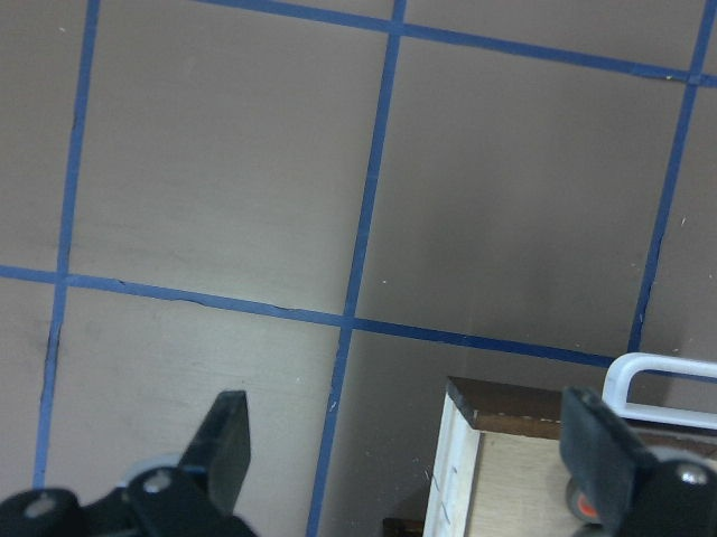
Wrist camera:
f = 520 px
<question>Tell me how far it is between point (216, 346) and point (5, 289).
A) 385 millimeters B) 86 millimeters C) 182 millimeters D) 40 millimeters</question>
<answer>C) 182 millimeters</answer>
<question>For this image, determine the depth of point (571, 367).
A) 277 millimeters B) 440 millimeters</question>
<answer>B) 440 millimeters</answer>
<question>Report the depth value at point (11, 461).
A) 447 millimeters B) 789 millimeters</question>
<answer>A) 447 millimeters</answer>
<question>How far away from the viewer does point (109, 54) sit?
A) 253 millimeters B) 416 millimeters</question>
<answer>B) 416 millimeters</answer>
